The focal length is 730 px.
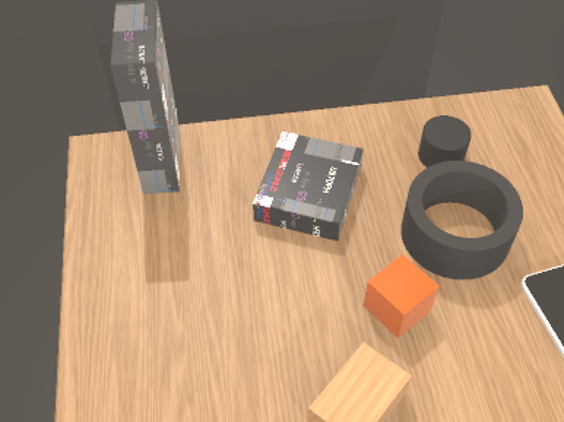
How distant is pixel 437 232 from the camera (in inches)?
25.30

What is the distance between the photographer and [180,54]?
117.3cm

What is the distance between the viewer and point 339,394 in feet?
1.866

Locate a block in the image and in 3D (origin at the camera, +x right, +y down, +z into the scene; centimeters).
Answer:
(358,400), at (5.9, 14.7, 56.6)

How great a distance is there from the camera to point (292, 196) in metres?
0.691

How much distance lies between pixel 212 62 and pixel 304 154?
52.6 centimetres

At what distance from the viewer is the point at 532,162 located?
0.753 metres

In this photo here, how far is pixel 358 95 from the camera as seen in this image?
1.305 meters

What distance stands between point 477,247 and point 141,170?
320mm

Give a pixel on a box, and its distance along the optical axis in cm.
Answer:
(309, 186), 69.9 cm

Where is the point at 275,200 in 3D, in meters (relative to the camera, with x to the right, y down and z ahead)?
(-0.006, -0.010, 0.688)

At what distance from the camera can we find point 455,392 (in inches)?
23.81

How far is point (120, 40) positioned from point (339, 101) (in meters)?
0.739

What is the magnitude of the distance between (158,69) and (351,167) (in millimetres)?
212

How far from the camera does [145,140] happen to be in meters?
0.669

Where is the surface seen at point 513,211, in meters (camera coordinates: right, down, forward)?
(0.207, 0.000, 0.657)
